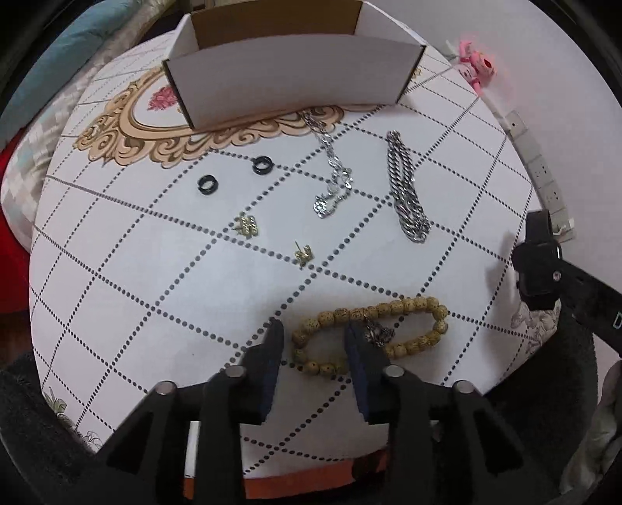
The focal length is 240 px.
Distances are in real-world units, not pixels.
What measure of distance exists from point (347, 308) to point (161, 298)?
4.43 inches

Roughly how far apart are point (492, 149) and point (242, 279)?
268 mm

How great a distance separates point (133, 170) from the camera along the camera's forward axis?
5.41 inches

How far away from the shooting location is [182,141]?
145 mm

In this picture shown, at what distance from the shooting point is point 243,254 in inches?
5.26

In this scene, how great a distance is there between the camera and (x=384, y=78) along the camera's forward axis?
137 millimetres

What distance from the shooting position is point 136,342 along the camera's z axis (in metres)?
0.12

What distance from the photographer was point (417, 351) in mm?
128

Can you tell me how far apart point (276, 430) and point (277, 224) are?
0.408ft

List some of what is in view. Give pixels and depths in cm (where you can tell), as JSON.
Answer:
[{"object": "desk", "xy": [156, 295], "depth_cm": 12.3}, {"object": "wooden bead bracelet", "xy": [355, 314]}]

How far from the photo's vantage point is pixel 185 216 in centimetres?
13.5

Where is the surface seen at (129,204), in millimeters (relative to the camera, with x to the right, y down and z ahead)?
(-134, -44, 132)

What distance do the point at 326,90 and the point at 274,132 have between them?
2.08 inches

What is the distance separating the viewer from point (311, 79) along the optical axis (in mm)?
132

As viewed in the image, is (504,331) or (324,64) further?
(504,331)

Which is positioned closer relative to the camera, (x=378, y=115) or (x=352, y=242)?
(x=352, y=242)

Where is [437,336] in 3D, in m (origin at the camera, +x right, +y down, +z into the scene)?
(0.077, 0.045, 0.129)
